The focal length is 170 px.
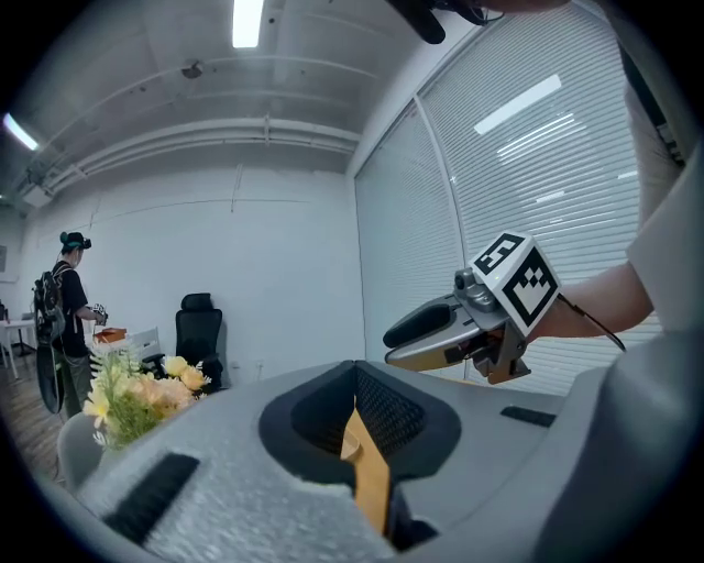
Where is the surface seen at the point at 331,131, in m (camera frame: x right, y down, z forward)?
(-0.230, -1.559, 1.385)

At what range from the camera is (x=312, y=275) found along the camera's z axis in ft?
5.652

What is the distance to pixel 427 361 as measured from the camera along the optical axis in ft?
0.471

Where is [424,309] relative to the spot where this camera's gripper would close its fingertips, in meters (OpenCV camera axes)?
(0.079, -0.017, 0.084)

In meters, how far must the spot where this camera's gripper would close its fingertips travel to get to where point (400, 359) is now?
0.063

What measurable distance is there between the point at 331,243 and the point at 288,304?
799 mm

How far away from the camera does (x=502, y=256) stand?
0.421 ft

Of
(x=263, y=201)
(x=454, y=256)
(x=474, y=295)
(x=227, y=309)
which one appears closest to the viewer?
(x=474, y=295)

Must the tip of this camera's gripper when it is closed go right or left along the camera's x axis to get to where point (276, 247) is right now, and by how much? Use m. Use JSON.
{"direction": "left", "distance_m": 0.814}

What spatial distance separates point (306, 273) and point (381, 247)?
2.719 ft

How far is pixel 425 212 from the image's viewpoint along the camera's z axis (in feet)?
2.929

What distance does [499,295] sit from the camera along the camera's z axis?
0.361ft

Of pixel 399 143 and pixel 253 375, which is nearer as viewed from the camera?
pixel 399 143

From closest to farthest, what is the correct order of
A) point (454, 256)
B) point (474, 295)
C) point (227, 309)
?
point (474, 295) < point (454, 256) < point (227, 309)

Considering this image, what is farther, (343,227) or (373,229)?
(343,227)

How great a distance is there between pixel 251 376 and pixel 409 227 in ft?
6.858

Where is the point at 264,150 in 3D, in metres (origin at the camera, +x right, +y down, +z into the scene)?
(-1.137, -1.666, 1.648)

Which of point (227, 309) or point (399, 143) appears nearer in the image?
point (399, 143)

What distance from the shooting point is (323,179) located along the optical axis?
1.870 m

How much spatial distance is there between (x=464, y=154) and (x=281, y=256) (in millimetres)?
1702

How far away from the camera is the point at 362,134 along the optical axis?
1.474 m

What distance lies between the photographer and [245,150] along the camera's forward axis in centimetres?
155.9

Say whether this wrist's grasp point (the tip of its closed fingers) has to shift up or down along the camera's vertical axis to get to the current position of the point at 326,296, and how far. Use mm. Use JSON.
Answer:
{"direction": "down", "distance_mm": 118}

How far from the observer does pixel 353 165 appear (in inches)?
68.14

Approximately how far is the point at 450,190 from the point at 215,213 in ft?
6.998

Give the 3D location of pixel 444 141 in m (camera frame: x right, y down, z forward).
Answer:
(0.501, -0.765, 0.684)

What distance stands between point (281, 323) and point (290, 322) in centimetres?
10.3
